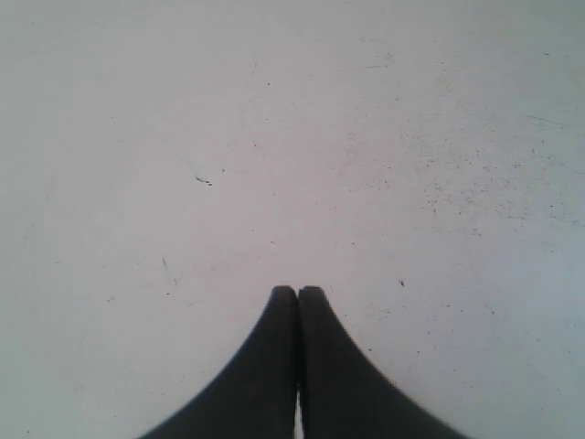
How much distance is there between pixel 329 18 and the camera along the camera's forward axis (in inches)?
17.64

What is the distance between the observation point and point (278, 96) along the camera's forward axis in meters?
0.361

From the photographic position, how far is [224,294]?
24.1 cm

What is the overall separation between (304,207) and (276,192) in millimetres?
22

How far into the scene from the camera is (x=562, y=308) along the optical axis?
9.28 inches

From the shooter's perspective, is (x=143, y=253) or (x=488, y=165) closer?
(x=143, y=253)

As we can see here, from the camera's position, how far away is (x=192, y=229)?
0.270 m

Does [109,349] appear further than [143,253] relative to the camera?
No

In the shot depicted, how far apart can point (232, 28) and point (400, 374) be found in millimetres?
347

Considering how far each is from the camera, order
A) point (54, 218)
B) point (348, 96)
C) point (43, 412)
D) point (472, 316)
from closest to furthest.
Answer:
point (43, 412), point (472, 316), point (54, 218), point (348, 96)

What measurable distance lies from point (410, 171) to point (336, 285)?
0.336 feet

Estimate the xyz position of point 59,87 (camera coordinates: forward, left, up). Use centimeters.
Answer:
(36.7, 18.7, 9.0)

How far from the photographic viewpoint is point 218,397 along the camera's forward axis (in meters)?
0.073

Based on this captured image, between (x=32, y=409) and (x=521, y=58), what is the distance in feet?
1.406

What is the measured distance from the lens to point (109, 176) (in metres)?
0.298

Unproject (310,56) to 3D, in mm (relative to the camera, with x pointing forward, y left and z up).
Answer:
(402, -17, 127)

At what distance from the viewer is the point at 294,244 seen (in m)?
0.262

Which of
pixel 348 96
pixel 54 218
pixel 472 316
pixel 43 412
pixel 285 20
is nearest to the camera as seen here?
pixel 43 412

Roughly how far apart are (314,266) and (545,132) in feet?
0.672

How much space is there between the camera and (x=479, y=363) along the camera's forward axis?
21.8 cm

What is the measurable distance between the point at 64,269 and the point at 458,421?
214 millimetres

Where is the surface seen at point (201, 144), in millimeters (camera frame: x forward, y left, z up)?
(321, 64, 39)

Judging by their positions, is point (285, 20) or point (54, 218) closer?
point (54, 218)
